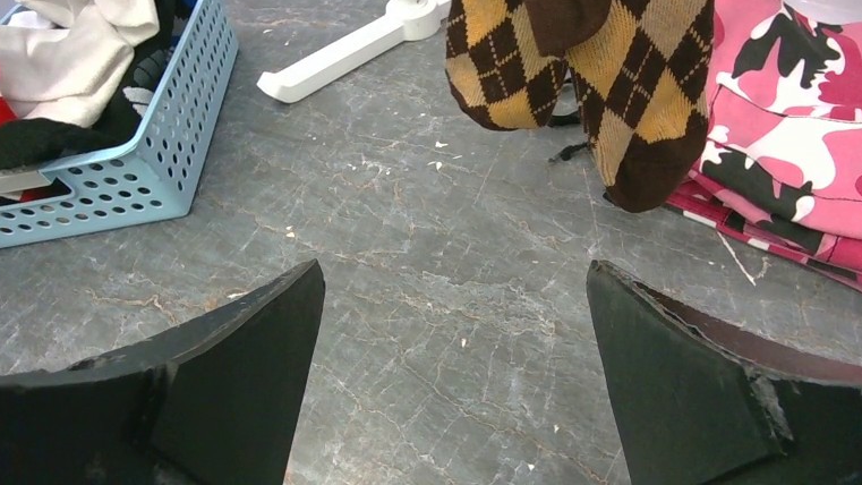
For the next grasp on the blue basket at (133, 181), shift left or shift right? left
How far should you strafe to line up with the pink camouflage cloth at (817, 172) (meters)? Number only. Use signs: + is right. 0.237
